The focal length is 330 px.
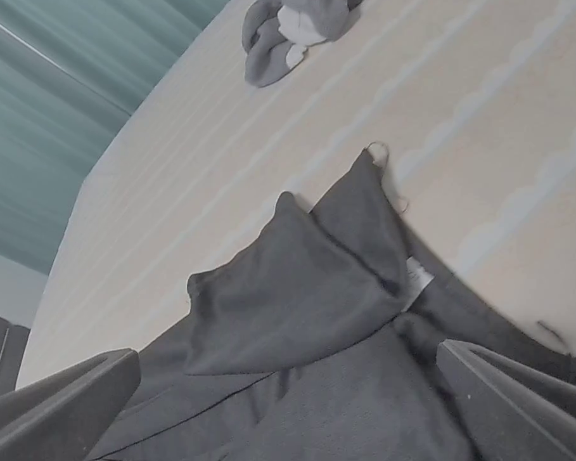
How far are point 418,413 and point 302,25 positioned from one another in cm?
41.4

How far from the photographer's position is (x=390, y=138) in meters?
0.23

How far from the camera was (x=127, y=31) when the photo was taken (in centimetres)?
127.0

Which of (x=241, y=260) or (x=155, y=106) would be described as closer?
(x=241, y=260)

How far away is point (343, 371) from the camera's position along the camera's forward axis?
171 millimetres

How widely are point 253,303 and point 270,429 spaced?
0.289 ft

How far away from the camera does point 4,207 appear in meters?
1.73

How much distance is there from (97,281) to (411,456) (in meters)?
0.60

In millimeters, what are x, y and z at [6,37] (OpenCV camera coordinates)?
(-1361, -880, 1087)

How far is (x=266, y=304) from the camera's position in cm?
23.1

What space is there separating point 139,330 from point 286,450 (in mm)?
269

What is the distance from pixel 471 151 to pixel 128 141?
3.495 ft

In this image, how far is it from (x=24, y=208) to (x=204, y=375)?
7.480ft

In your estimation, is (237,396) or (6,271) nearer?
(237,396)

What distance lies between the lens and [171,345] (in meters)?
0.29

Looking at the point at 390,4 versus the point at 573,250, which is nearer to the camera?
the point at 573,250

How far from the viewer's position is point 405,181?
0.684 ft

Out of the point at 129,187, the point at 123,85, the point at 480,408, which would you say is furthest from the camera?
the point at 123,85

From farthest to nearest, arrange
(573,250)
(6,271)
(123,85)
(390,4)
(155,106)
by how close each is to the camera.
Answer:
(6,271) > (123,85) > (155,106) > (390,4) > (573,250)

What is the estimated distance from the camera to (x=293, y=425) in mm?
174

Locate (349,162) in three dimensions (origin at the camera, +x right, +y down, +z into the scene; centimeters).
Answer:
(4.8, -5.2, 25.1)

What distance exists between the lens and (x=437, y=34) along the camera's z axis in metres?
0.24

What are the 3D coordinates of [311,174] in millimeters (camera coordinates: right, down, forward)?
(20, -47, 276)
